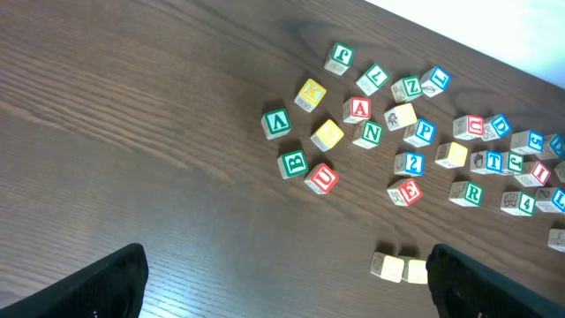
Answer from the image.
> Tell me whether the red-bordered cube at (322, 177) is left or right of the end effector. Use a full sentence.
In this image, the red-bordered cube at (322, 177) sits on the gripper's right.
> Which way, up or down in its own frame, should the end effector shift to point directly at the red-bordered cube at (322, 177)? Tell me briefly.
Shift down.
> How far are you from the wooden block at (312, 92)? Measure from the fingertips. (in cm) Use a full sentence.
The wooden block at (312, 92) sits 32.8 centimeters from the gripper's fingertips.
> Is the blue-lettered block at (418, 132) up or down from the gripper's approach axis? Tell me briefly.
It's down in the gripper's frame.
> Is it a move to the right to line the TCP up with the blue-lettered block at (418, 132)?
Yes.
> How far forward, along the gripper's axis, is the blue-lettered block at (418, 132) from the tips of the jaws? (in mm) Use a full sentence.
Projected onto the approach axis, the distance from the fingertips to the blue-lettered block at (418, 132) comes to 325 millimeters.
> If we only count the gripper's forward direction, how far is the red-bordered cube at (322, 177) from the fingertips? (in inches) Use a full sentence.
Along the gripper's pointing direction, the red-bordered cube at (322, 177) lies ahead of the fingertips by 10.2 inches.
